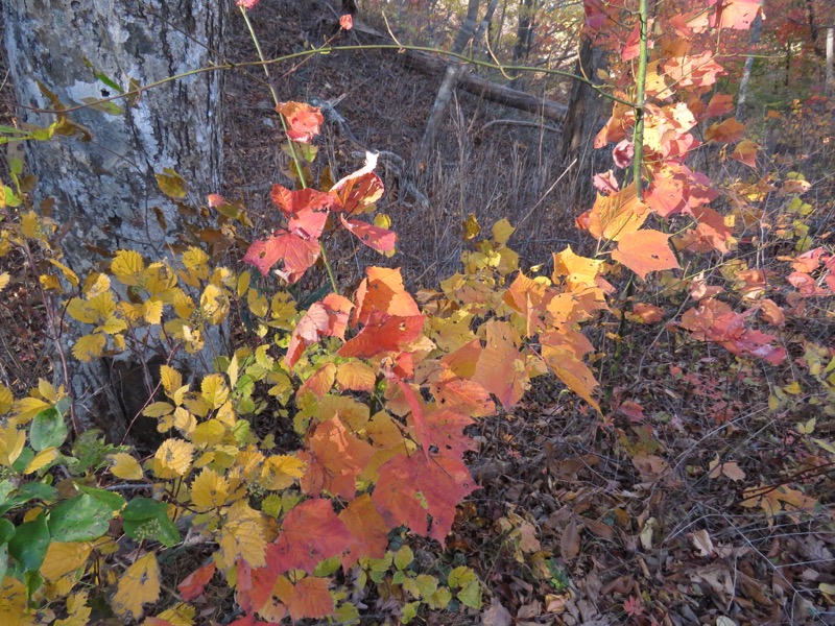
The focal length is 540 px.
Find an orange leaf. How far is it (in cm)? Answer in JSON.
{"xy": [645, 251], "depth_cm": 71.2}
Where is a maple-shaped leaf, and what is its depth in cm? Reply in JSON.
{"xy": [422, 492], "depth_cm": 69.1}
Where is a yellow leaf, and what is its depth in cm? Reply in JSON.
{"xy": [244, 536], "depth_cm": 58.1}
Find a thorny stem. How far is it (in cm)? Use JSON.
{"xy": [289, 140], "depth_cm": 75.0}
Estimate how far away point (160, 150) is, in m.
1.013
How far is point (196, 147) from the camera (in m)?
1.067
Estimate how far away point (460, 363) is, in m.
0.655
